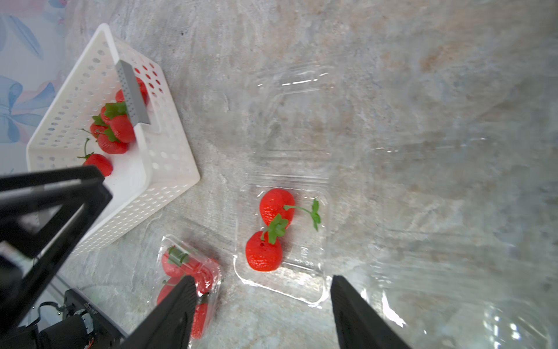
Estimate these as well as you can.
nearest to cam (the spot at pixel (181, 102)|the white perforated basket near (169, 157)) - The white perforated basket near (169, 157).
